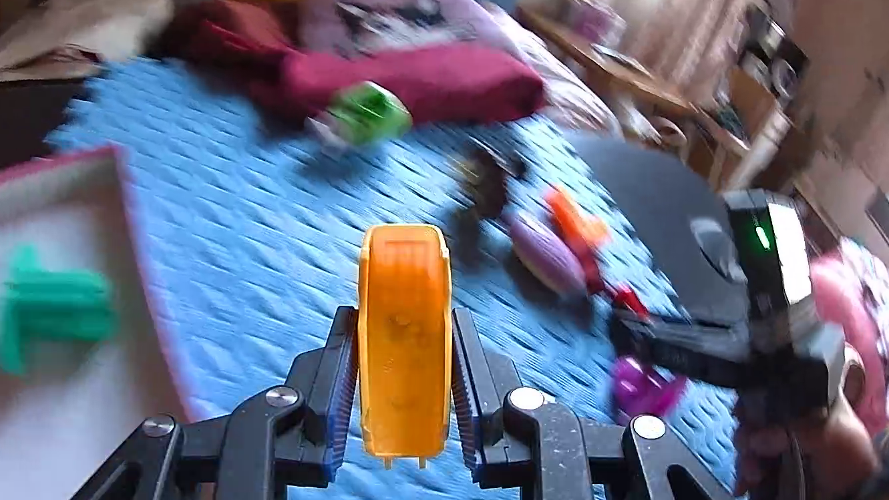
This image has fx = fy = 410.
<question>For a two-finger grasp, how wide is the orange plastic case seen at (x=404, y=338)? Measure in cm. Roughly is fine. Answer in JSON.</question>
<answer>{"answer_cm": 2}</answer>
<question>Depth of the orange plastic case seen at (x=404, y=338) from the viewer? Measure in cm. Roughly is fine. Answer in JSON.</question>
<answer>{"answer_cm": 9}</answer>
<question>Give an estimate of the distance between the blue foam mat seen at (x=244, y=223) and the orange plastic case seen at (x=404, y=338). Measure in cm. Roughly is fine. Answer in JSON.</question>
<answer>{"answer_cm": 19}</answer>
